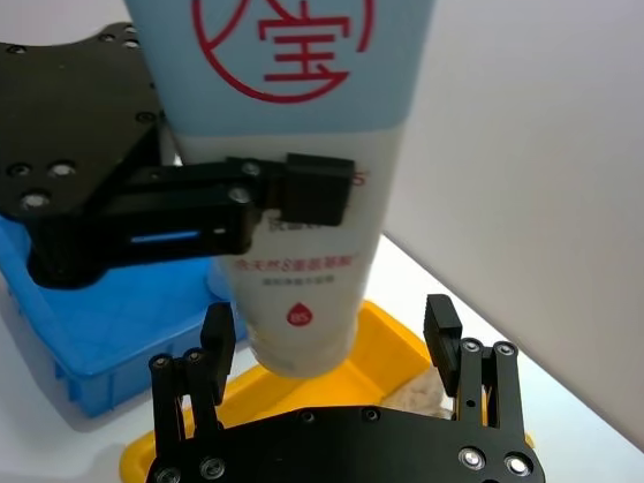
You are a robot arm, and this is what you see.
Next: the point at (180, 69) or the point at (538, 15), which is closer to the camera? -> point at (180, 69)
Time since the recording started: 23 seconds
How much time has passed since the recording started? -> 23 seconds have passed since the recording started.
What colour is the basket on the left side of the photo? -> The basket on the left is blue.
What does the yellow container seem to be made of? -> Plastic, it seems.
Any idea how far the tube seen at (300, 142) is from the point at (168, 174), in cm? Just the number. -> 3.6
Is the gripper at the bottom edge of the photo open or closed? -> It is open.
